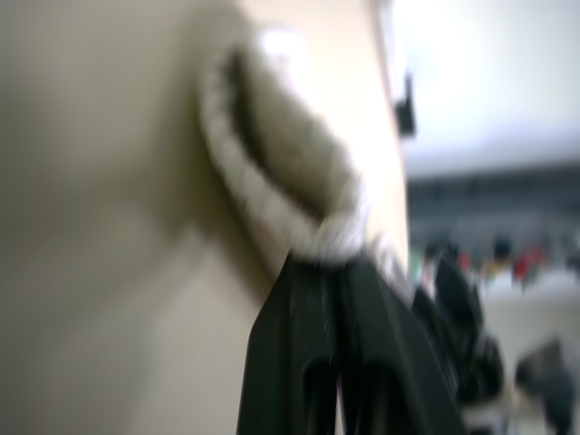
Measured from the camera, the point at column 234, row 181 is 0.093 meters away.
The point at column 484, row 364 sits 0.268 meters from the camera.
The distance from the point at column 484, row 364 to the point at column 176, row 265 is 0.269 meters.
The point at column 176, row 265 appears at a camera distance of 0.090 meters.
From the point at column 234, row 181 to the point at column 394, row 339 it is 0.054 meters.
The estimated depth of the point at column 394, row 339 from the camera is 0.061 meters.
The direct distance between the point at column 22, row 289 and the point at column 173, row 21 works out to 0.077 meters.
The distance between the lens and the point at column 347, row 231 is 0.071 meters.
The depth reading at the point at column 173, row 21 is 0.096 meters.
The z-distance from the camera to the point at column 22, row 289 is 0.061 meters.
